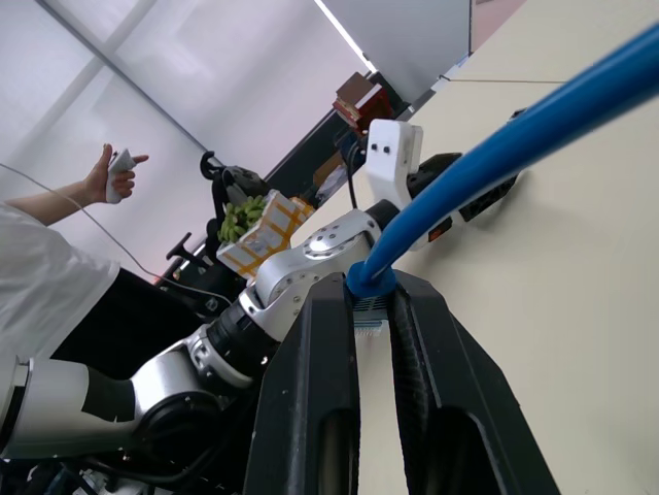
What depth would a depth sensor at the camera report for the spot at <172, 418> (inches)?
12.2 in
Of the spot at <55, 266> and the spot at <26, 442>, which sits deeper in the scene?
the spot at <55, 266>
Tell me the distance from the viewpoint to the spot at <125, 279>. I need it in inches.
36.3 in
From the camera, how far is the spot at <250, 302> (inches)?
12.4 in
please estimate depth for the spot at <87, 284>
I need it in inches.
34.9 in
Estimate the camera's range to the spot at <454, 205>. I need it in inches.
2.4 in
Distance of the spot at <454, 205> relative to the spot at <87, 284> (inches)?
39.0 in
How far is it from the spot at <172, 418> over to the spot at <55, 266> (inches)?
28.8 in
